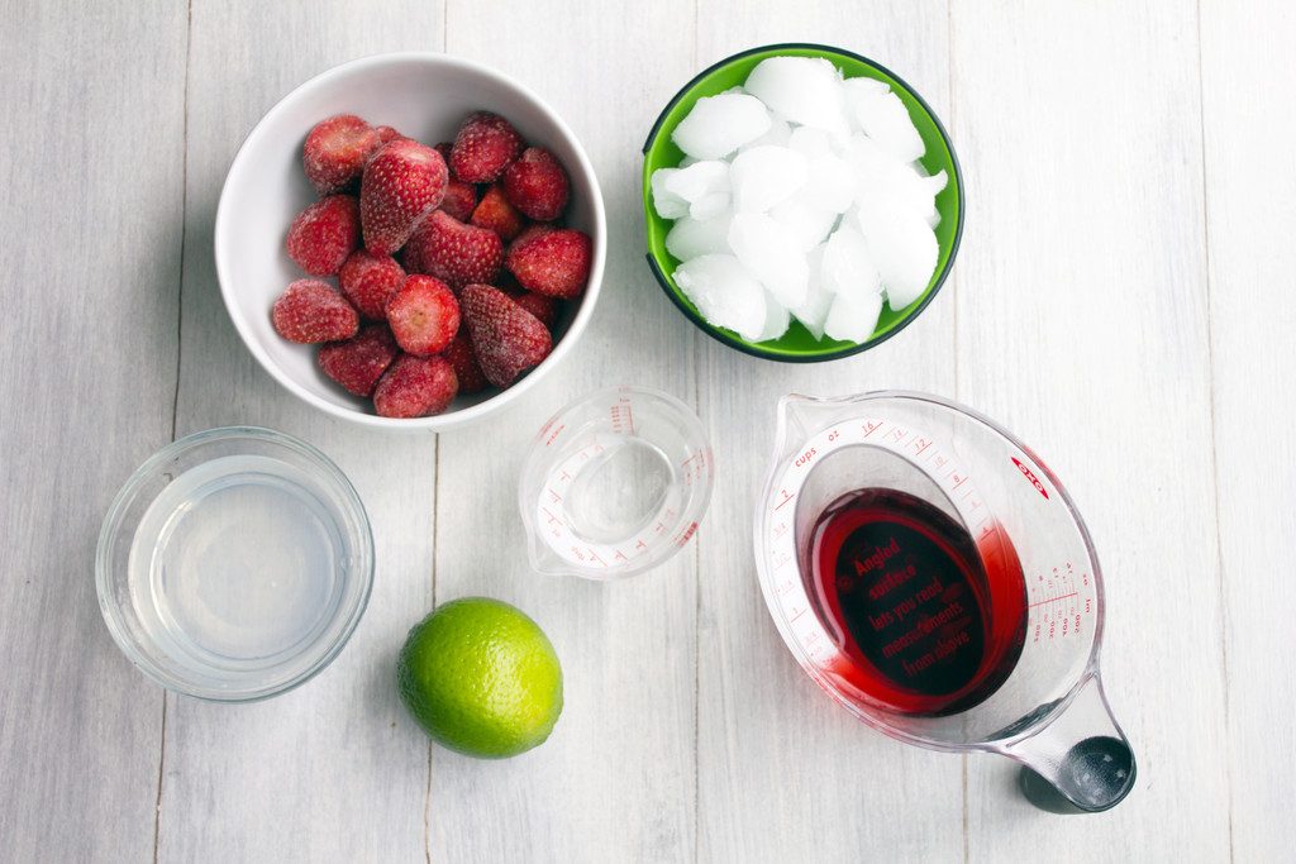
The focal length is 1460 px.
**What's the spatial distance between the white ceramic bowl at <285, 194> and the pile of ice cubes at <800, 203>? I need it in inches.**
Around 7.3 inches.

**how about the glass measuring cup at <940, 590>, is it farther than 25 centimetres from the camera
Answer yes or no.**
yes

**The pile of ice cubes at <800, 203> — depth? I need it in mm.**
The camera is 524 millimetres from the pile of ice cubes at <800, 203>.

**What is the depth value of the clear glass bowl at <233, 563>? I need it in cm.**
Close to 55.2 centimetres.

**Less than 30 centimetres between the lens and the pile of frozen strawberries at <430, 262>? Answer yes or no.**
no

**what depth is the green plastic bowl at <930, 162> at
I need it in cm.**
The green plastic bowl at <930, 162> sits about 53.7 centimetres away.

